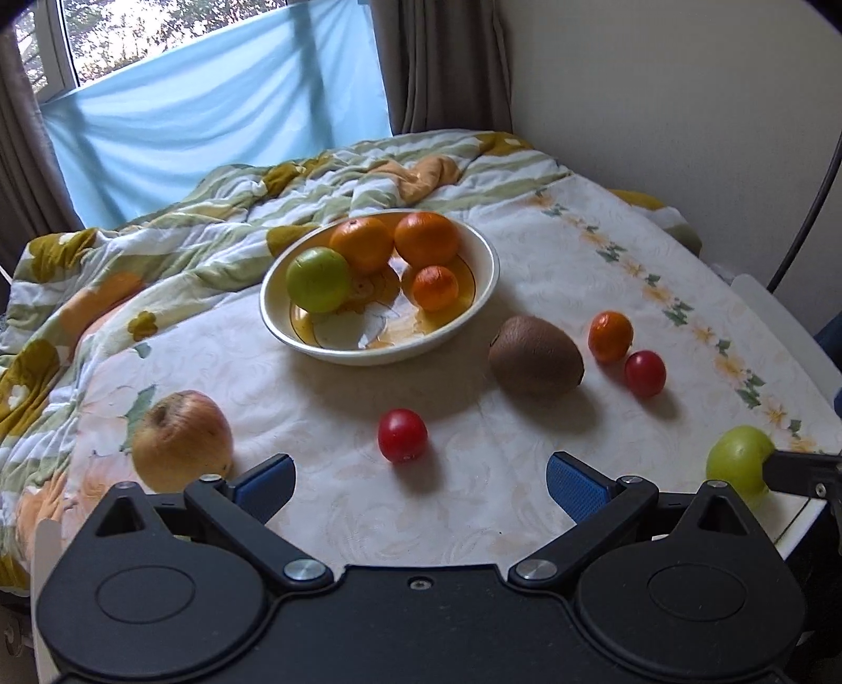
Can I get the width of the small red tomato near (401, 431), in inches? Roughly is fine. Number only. 1
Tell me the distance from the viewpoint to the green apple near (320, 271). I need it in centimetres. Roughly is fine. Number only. 29
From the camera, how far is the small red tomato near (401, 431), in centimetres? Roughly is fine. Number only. 22
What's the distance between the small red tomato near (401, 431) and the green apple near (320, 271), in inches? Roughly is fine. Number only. 6
